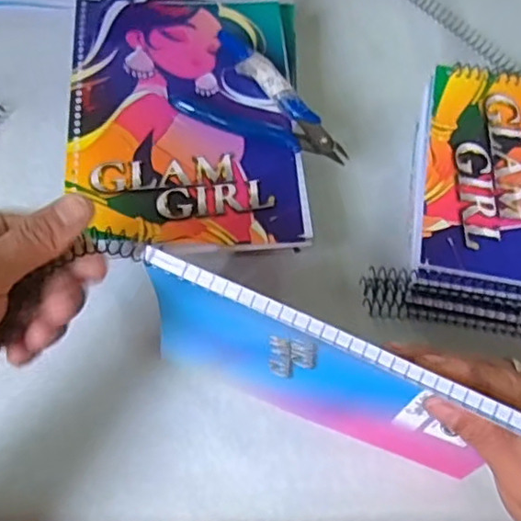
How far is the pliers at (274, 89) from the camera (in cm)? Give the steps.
Opposite edges: (213, 60), (347, 160)
Physical size across the view ≈ 11.1 cm
Size in pixels = √((347 - 213)² + (160 - 60)²) = 167 px
Focal length ≈ 620 px
Depth = focal length · physical size / size in pixels = 620 · 11.1 / 167 = 41.2 cm
